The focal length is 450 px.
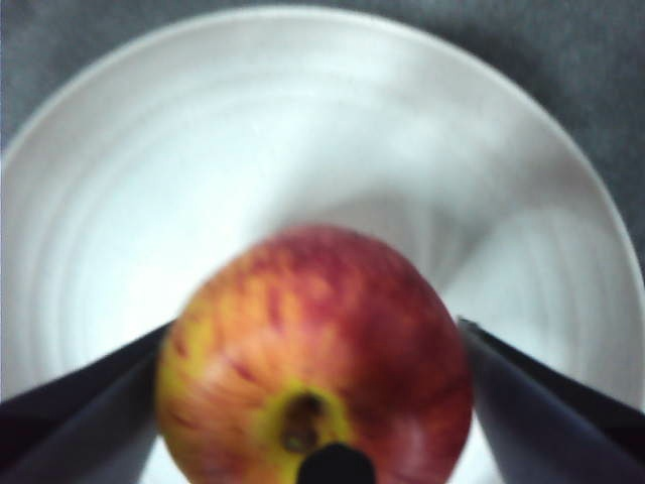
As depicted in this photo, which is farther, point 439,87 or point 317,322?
point 439,87

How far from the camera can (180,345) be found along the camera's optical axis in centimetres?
9.2

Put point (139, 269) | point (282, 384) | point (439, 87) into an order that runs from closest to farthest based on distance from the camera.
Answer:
point (282, 384)
point (439, 87)
point (139, 269)

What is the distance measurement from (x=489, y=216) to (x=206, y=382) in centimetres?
9.7

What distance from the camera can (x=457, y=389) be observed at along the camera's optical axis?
0.306ft

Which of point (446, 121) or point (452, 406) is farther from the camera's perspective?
point (446, 121)

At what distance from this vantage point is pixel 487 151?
0.423 feet

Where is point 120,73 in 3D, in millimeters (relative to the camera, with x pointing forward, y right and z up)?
(128, -59, 47)

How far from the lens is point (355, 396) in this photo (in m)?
0.085

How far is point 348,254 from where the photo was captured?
9.6 centimetres

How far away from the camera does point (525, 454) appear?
0.099m

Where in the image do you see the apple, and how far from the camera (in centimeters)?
(313,353), 8.5 centimeters

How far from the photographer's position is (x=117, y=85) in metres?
0.129

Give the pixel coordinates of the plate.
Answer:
[203,151]

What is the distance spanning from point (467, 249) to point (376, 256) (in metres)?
0.059

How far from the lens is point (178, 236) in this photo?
0.482 feet

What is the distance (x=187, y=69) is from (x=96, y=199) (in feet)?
0.162

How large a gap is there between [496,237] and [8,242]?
15.0 centimetres

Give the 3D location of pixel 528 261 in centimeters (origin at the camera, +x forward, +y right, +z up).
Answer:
(13.7, 5.9, -0.6)
